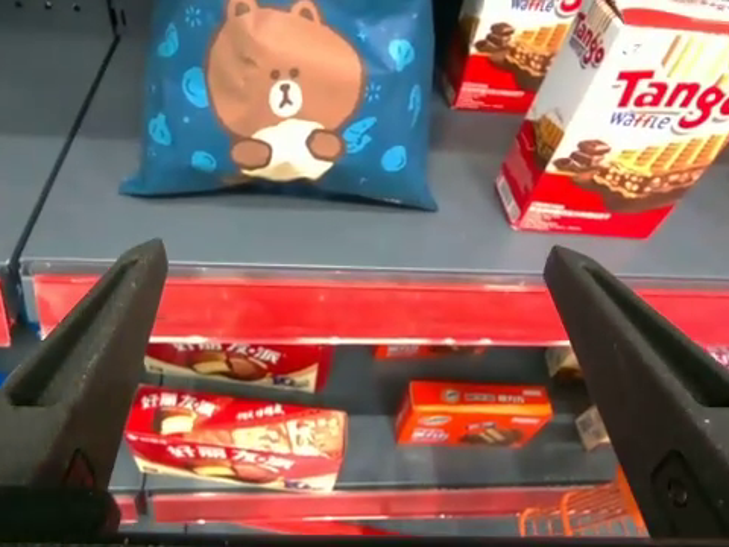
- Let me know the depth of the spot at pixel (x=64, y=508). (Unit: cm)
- 5.8 cm, roughly.
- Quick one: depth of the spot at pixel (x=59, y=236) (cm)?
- It's about 28.2 cm away.
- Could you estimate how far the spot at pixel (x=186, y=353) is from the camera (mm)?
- It's roughly 637 mm from the lens.
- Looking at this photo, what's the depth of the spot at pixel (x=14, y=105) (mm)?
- Depth: 349 mm.
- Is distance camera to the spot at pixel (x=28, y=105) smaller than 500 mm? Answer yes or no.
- Yes.
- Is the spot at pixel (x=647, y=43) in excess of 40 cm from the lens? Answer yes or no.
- No.
